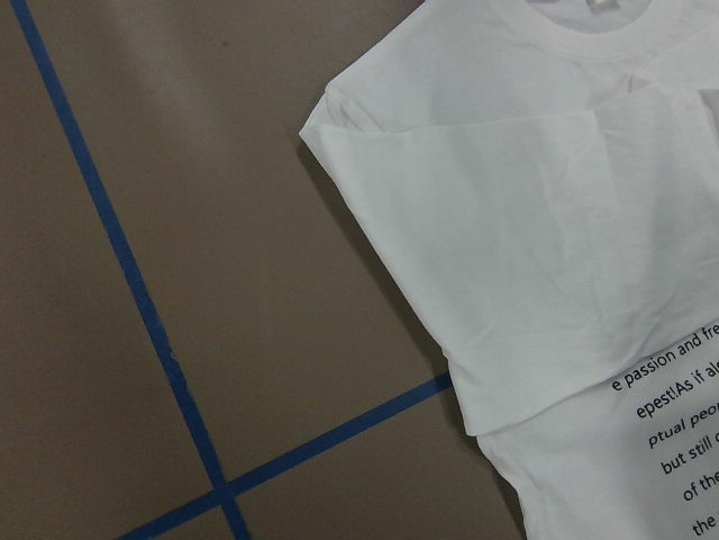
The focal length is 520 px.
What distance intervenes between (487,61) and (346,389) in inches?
10.51

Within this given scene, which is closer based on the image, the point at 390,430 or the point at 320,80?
the point at 390,430

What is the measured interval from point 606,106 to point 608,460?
261mm

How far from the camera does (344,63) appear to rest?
390 mm

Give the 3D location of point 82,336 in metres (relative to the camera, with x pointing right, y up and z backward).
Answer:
(-0.180, -0.041, -0.338)

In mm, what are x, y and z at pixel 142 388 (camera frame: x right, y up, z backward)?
(-140, -74, -335)

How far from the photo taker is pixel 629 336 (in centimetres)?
36.6

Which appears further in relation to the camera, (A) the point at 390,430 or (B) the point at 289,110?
(B) the point at 289,110

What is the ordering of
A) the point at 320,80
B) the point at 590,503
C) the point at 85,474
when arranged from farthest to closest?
1. the point at 320,80
2. the point at 590,503
3. the point at 85,474

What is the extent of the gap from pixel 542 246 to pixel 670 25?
226 millimetres

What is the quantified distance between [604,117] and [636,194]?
0.06 metres

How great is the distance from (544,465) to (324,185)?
24.2 centimetres

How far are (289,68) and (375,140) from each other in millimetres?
84

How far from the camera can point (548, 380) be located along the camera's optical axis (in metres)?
0.35

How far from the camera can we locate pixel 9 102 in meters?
0.36

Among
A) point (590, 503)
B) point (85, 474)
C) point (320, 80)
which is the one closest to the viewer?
point (85, 474)

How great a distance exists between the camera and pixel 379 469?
0.34 m

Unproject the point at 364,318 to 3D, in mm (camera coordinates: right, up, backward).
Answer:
(3, -31, -357)

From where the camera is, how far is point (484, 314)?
36.1 cm

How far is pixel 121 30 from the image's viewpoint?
0.38 meters

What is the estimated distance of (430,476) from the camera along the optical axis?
1.122 ft

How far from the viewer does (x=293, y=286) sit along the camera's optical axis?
0.36m
